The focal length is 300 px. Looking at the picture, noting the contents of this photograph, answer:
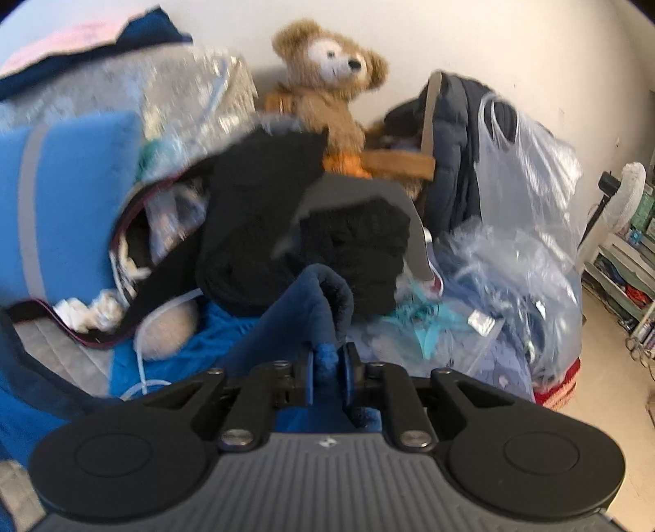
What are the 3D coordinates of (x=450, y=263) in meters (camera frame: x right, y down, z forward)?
(0.186, -0.022, 0.438)

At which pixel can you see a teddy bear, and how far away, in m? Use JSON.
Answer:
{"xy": [327, 82], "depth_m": 0.506}

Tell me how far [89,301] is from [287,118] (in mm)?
442

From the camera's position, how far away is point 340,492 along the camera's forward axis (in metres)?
0.042

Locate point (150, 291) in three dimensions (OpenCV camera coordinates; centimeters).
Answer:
(-22.2, 1.6, 33.5)

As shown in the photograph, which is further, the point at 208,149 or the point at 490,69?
the point at 490,69

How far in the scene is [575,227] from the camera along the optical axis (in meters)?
0.381

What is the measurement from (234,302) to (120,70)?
1.635ft

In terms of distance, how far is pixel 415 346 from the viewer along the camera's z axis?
0.912 feet

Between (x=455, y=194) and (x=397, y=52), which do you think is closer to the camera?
(x=455, y=194)

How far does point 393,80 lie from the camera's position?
0.689m

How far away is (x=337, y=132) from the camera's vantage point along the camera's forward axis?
492mm

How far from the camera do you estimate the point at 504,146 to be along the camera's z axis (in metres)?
0.394

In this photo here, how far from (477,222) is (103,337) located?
2.073 ft

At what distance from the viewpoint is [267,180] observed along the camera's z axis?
13.31 inches

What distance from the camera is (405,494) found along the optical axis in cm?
4.0

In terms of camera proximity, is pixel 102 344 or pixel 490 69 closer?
pixel 102 344

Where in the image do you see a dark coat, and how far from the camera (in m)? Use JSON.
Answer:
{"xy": [455, 155], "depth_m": 0.500}

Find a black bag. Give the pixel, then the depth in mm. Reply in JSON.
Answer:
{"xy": [262, 213], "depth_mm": 325}

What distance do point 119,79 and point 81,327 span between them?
1.425ft
